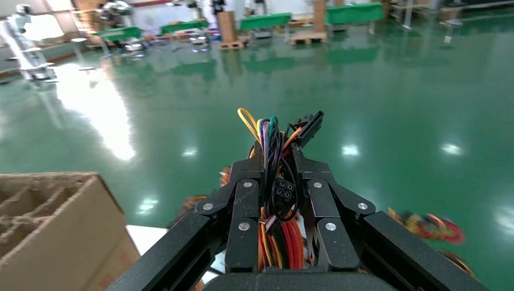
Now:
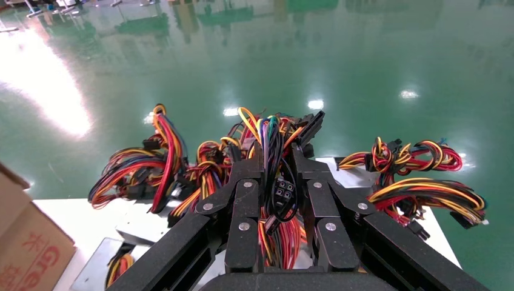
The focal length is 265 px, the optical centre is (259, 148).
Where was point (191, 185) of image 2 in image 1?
hidden
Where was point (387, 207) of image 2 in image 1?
hidden
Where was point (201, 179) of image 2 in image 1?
hidden
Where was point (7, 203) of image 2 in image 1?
[107, 227]
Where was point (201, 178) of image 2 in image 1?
hidden
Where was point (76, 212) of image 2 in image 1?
[140, 238]
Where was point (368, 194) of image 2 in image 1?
hidden
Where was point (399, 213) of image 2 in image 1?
hidden
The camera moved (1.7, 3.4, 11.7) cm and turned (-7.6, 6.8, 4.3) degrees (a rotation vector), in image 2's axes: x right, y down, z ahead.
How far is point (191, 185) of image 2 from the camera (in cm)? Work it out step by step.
Same point in image 1: hidden, so can't triangulate
Depth ≈ 34.6 cm
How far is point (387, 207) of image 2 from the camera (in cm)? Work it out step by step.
Same point in image 1: hidden, so can't triangulate
Depth ≈ 31.4 cm
